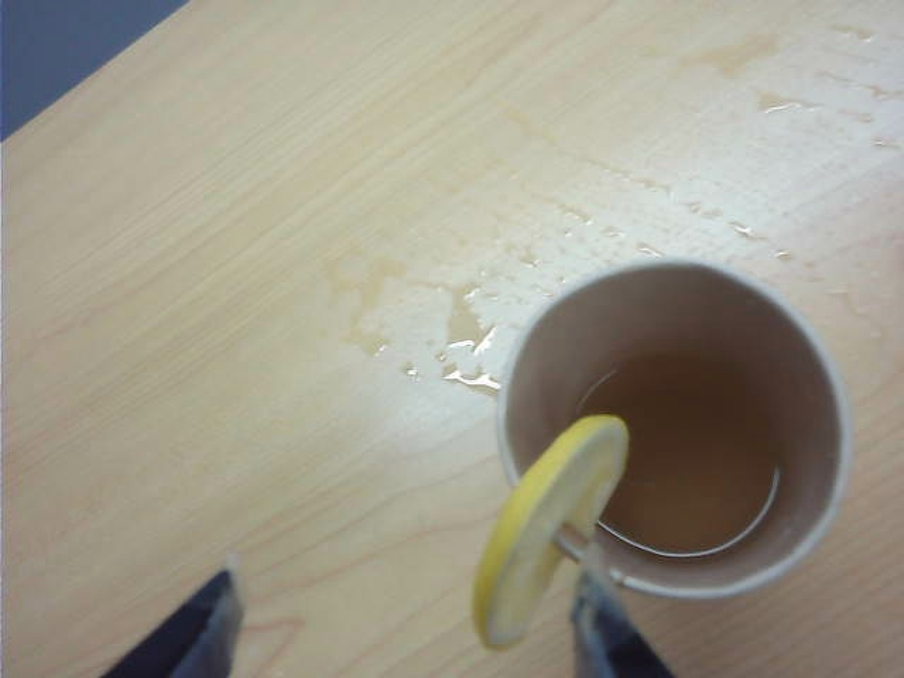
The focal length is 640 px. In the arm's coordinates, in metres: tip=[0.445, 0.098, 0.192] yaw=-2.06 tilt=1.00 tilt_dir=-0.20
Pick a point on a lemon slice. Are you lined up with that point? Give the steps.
Lemon slice: at (548, 544)
Where the gripper would land if it went straight down: (477, 606)
Offset right in the image ≈ 0.009 m
Offset up in the image ≈ 0.013 m
Image right, in the arm's axes = (cos(yaw), sin(yaw)) = (cos(-2.06), sin(-2.06)) = (-0.470, -0.883)
Image up, in the arm's axes = (-sin(yaw), cos(yaw)) = (0.883, -0.470)
Move = offset right × image right + offset up × image up = 0.009 × (-0.470, -0.883) + 0.013 × (0.883, -0.470) = (0.007, -0.014) m
Goal = tip + move = (0.445, 0.098) + (0.007, -0.014) = (0.452, 0.084) m
Length of the move = √(0.007² + (-0.014)²) = 0.016 m
Lined up (within 0.02 m)? 0.016 < 0.02, so yes
